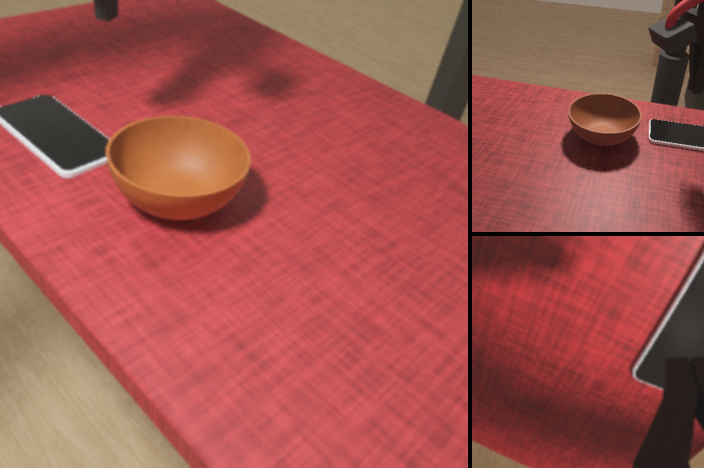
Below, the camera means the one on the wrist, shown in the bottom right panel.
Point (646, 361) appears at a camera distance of 259 mm.
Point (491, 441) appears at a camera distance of 401 mm.
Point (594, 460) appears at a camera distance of 380 mm.
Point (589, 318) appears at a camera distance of 253 mm.
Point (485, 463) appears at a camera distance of 2166 mm.
